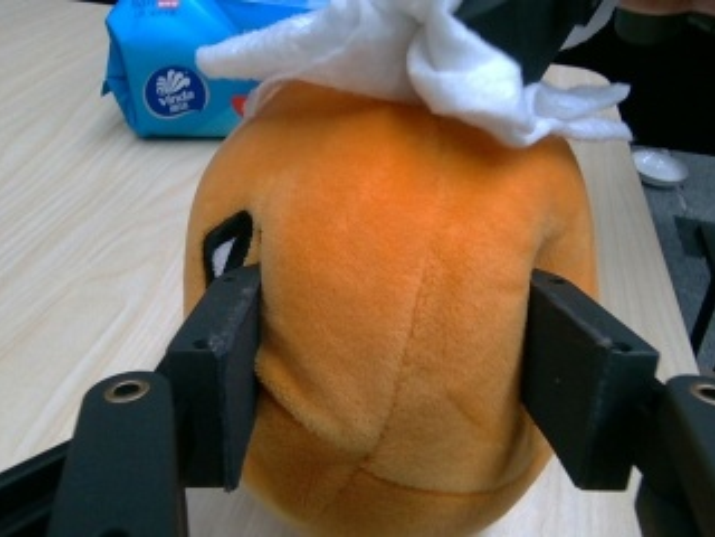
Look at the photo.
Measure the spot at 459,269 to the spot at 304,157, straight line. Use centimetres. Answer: ~3.3 cm.
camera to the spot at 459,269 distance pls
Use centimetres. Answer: ~7.9 cm.
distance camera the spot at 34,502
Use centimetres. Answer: ~5.9 cm.
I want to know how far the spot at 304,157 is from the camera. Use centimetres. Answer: ~8.6 cm.
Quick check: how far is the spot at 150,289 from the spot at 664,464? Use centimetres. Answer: ~19.2 cm.
